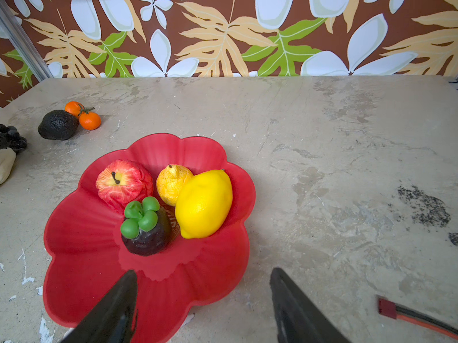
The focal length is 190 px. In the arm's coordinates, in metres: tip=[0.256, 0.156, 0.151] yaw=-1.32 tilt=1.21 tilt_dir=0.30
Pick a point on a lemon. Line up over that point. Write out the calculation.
Lemon: at (204, 203)
Spot straight below the gripper: (219, 321)
Offset right in the image ≈ -0.005 m
Offset up in the image ≈ 0.092 m
Image right, in the arm's axes = (cos(yaw), sin(yaw)) = (cos(-1.32), sin(-1.32)) = (0.248, -0.969)
Image up, in the arm's axes = (-sin(yaw), cos(yaw)) = (0.969, 0.248)
Move = offset right × image right + offset up × image up = -0.005 × (0.248, -0.969) + 0.092 × (0.969, 0.248) = (0.088, 0.028) m
New position = tip + move = (0.256, 0.156) + (0.088, 0.028) = (0.344, 0.184) m
Length of the move = √(0.088² + 0.028²) = 0.092 m
Already lined up (within 0.02 m)? 0.092 ≥ 0.02, so no
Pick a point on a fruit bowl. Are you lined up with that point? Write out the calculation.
Fruit bowl: at (88, 261)
Spot straight below the gripper: (219, 321)
Offset right in the image ≈ -0.150 m
Offset up in the image ≈ 0.055 m
Image right, in the arm's axes = (cos(yaw), sin(yaw)) = (cos(-1.32), sin(-1.32)) = (0.248, -0.969)
Image up, in the arm's axes = (-sin(yaw), cos(yaw)) = (0.969, 0.248)
Move = offset right × image right + offset up × image up = -0.150 × (0.248, -0.969) + 0.055 × (0.969, 0.248) = (0.016, 0.159) m
New position = tip + move = (0.256, 0.156) + (0.016, 0.159) = (0.272, 0.315) m
Length of the move = √(0.016² + 0.159²) = 0.160 m
Lined up (within 0.02 m)? 0.160 ≥ 0.02, so no
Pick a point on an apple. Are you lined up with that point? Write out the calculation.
Apple: at (122, 183)
Spot straight below the gripper: (219, 321)
Offset right in the image ≈ -0.109 m
Offset up in the image ≈ 0.128 m
Image right, in the arm's axes = (cos(yaw), sin(yaw)) = (cos(-1.32), sin(-1.32)) = (0.248, -0.969)
Image up, in the arm's axes = (-sin(yaw), cos(yaw)) = (0.969, 0.248)
Move = offset right × image right + offset up × image up = -0.109 × (0.248, -0.969) + 0.128 × (0.969, 0.248) = (0.097, 0.137) m
New position = tip + move = (0.256, 0.156) + (0.097, 0.137) = (0.353, 0.293) m
Length of the move = √(0.097² + 0.137²) = 0.168 m
Lined up (within 0.02 m)? 0.168 ≥ 0.02, so no
